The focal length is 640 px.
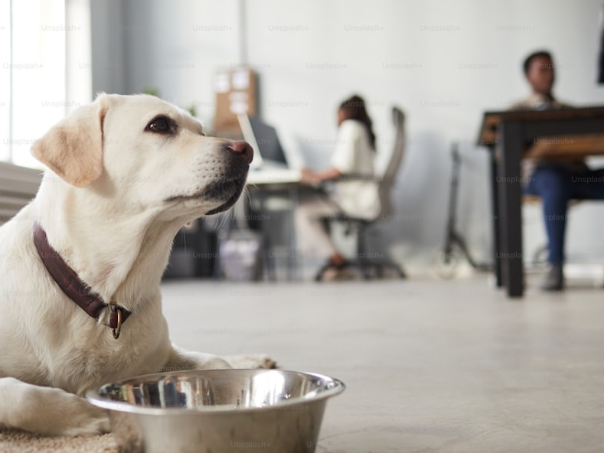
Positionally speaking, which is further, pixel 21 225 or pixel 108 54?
pixel 108 54

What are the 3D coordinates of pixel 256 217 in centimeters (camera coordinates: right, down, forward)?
(-48, -9, 662)

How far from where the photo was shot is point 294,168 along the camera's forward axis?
7.06 meters

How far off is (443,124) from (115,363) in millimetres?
6105

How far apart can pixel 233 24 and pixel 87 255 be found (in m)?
6.63

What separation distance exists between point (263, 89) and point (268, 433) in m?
6.66

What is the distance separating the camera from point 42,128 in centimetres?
532

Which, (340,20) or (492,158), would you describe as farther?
(340,20)

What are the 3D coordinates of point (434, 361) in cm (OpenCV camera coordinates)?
(36, 37, 173)

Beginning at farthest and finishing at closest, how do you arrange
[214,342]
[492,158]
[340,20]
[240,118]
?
[340,20]
[240,118]
[492,158]
[214,342]

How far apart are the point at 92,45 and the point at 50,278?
6279mm

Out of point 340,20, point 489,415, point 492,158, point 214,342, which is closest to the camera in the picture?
point 489,415

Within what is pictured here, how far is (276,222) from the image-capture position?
702 cm

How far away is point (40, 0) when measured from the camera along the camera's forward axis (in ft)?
19.8

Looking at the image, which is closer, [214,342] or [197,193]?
[197,193]

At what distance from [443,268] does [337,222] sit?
1.19m

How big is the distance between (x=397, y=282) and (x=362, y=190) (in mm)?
909

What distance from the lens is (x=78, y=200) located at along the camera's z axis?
4.00ft

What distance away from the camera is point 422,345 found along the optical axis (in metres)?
2.02

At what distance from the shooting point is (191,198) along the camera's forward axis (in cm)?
122

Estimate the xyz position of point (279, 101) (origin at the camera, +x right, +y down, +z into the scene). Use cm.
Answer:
(-26, -141, 715)

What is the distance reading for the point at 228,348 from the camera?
6.59 feet

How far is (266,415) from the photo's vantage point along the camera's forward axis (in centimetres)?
80
